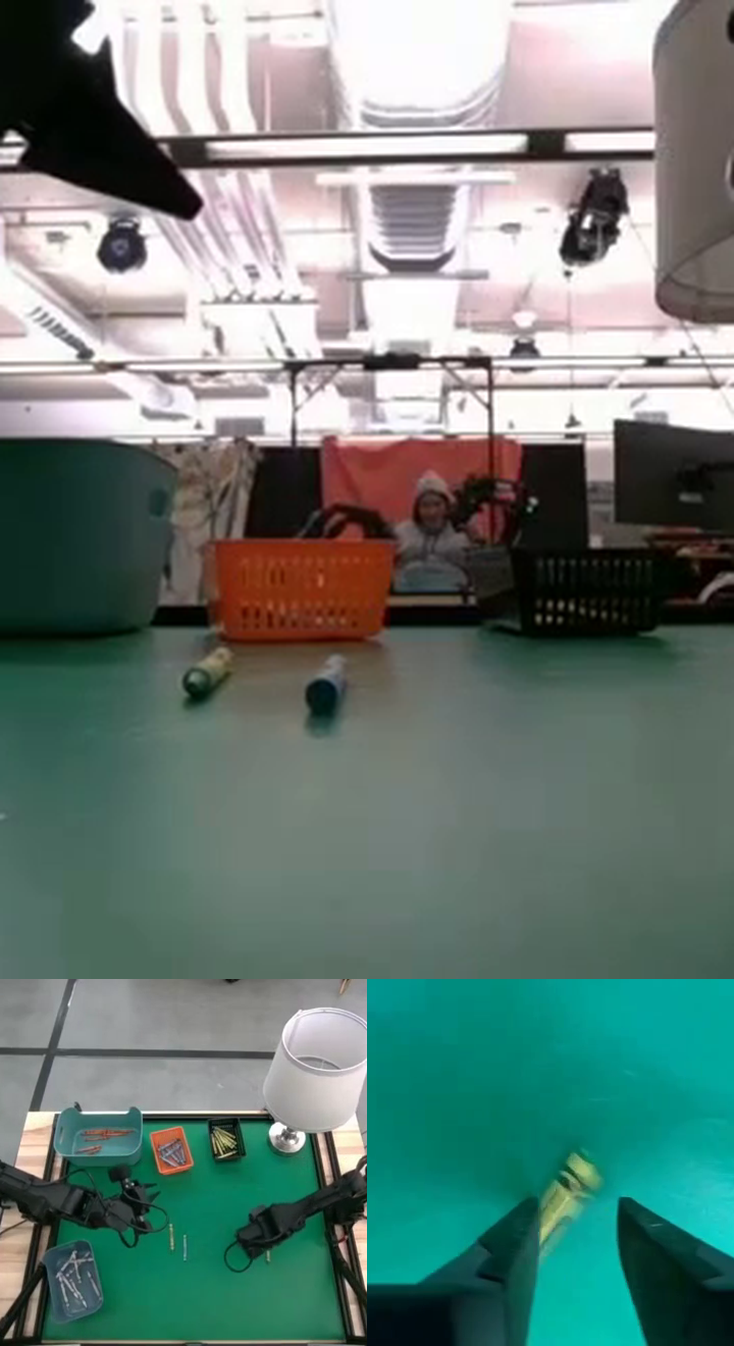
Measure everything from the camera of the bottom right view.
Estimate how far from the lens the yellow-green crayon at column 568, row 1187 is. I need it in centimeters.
11.7 cm

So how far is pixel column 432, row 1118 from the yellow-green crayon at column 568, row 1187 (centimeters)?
5.0 cm

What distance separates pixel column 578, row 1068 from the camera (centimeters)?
10.2 cm

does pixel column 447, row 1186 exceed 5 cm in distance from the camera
yes

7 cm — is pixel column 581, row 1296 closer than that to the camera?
no

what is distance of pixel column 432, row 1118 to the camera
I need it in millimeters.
103 mm

